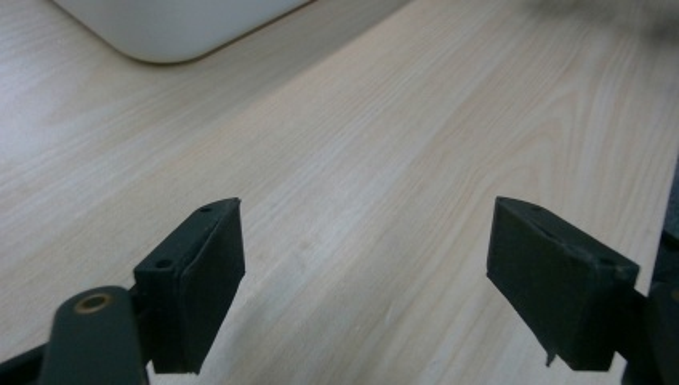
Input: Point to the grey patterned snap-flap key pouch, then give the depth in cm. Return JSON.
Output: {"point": null, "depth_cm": null}
Input: Can the camera see the tub right now? Return JSON.
Output: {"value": true}
